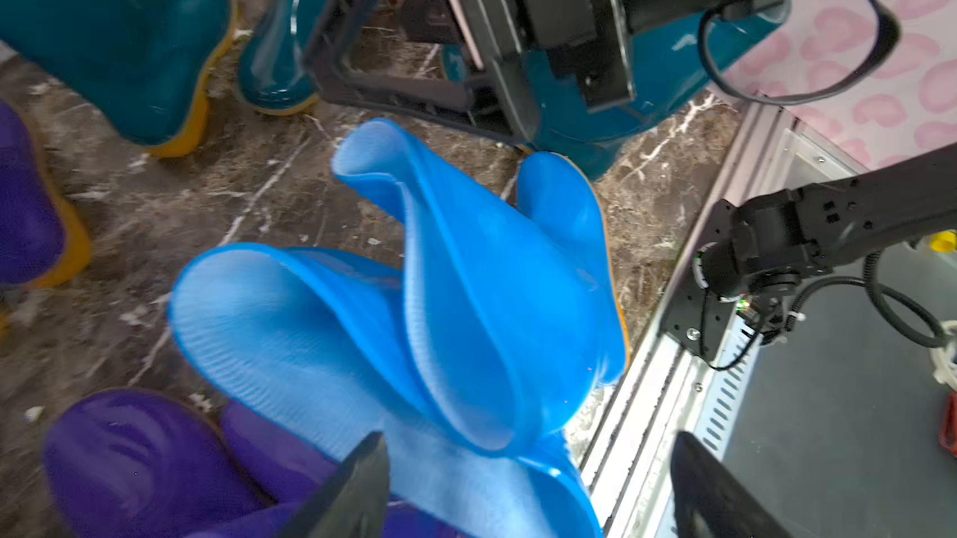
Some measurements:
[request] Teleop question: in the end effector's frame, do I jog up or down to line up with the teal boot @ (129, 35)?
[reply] up
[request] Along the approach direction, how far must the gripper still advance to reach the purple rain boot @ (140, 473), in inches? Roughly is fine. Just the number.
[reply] 4
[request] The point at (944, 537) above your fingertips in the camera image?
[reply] no
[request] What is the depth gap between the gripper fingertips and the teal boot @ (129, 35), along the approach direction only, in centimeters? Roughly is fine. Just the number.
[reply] 29
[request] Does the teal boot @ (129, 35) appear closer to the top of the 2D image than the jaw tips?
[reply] yes
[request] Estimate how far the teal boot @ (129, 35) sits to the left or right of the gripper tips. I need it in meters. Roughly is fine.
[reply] 0.33 left
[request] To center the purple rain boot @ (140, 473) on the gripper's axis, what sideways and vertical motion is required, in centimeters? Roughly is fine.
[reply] 28 left, 18 down
